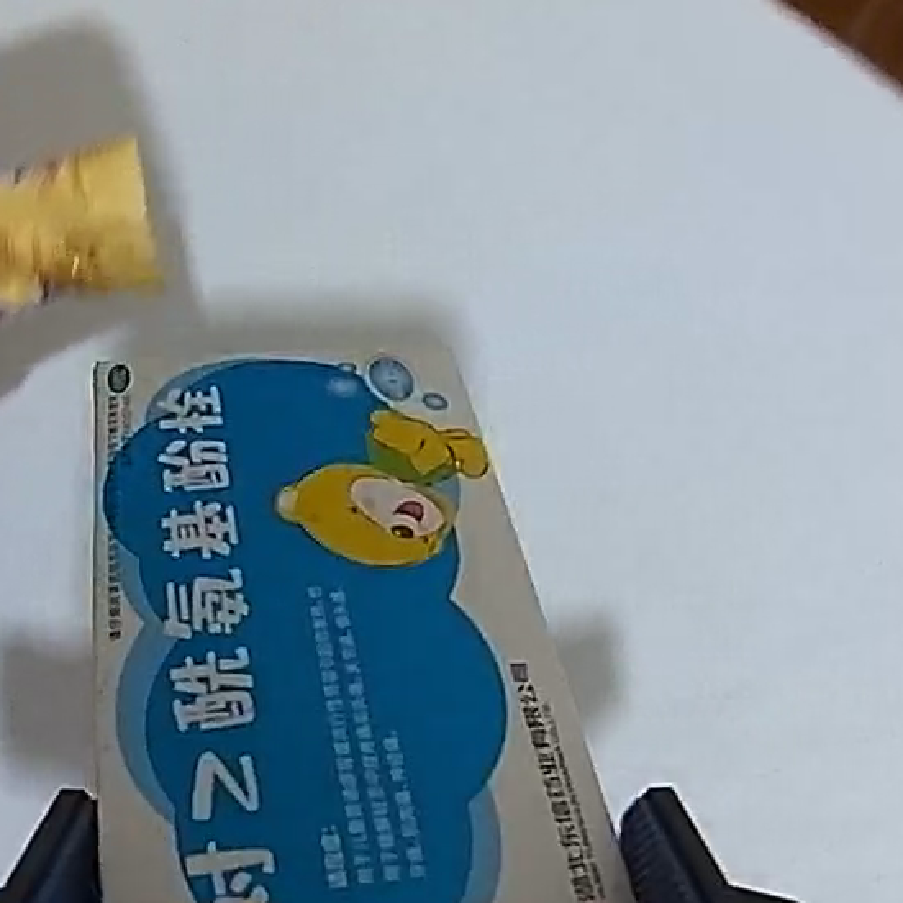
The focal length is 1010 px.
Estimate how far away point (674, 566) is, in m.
0.284
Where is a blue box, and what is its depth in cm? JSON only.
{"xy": [325, 690], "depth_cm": 12.0}
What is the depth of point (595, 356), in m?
0.307
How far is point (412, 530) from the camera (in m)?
0.139
